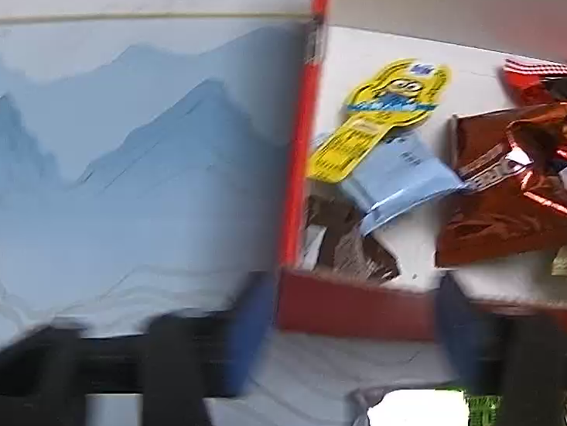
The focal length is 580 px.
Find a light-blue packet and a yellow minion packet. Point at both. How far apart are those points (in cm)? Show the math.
Light-blue packet: pixel (399, 181), depth: about 28.4 cm
Yellow minion packet: pixel (376, 119), depth: about 31.8 cm
Difference in the image plane: about 3.3 cm
Depth difference = 31.8 - 28.4 = 3.4 cm
Total distance = sqrt(difference in the image plane^2 + depth difference^2) = sqrt(3.3^2 + 3.4^2) = 4.7 cm
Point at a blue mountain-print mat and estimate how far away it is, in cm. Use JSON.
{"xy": [90, 142], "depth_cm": 31.1}
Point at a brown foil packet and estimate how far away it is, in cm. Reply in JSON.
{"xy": [503, 204], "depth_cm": 27.6}
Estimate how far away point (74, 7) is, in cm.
35.8
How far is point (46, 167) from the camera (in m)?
0.299
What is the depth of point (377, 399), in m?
0.251
